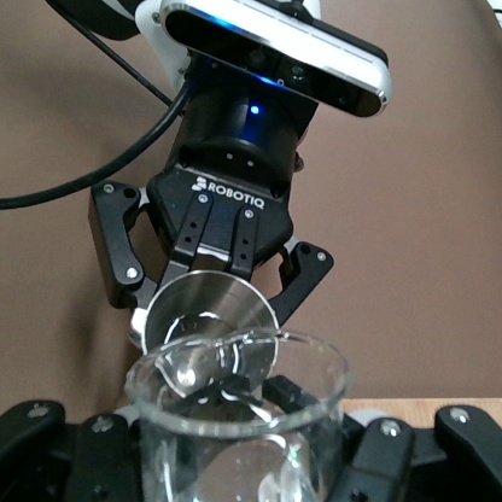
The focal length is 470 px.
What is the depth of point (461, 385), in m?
0.332
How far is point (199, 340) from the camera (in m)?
0.144
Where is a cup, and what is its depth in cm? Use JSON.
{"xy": [239, 410], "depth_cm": 12.5}
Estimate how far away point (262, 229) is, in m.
0.249
